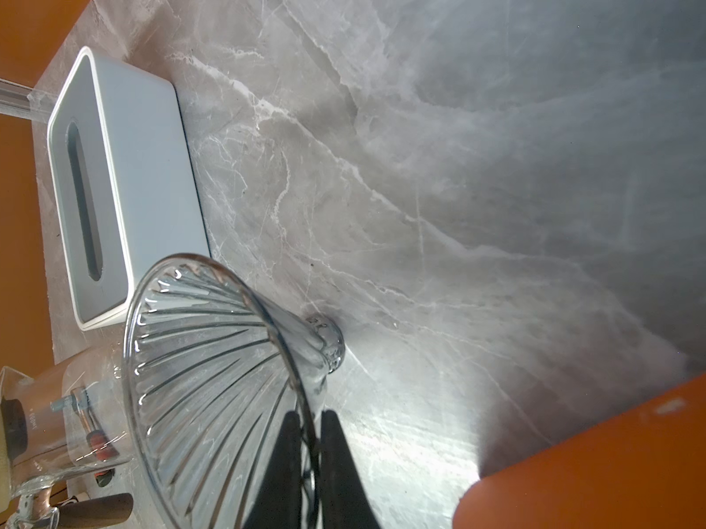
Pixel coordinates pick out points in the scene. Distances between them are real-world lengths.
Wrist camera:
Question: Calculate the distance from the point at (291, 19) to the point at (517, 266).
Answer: 6.9 in.

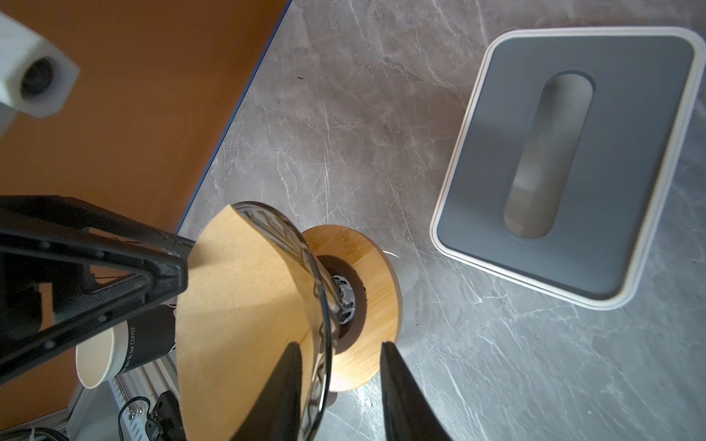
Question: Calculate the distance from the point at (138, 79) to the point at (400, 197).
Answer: 16.0 in.

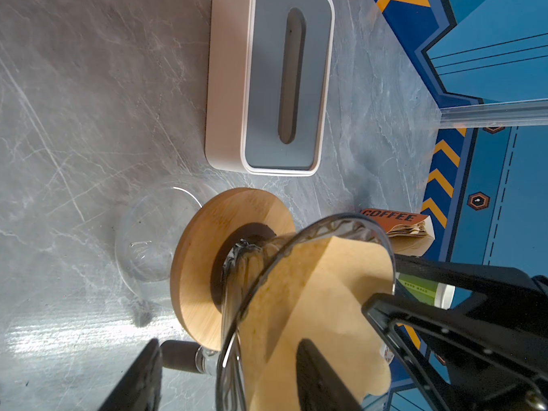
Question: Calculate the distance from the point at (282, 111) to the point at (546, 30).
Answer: 22.5 in.

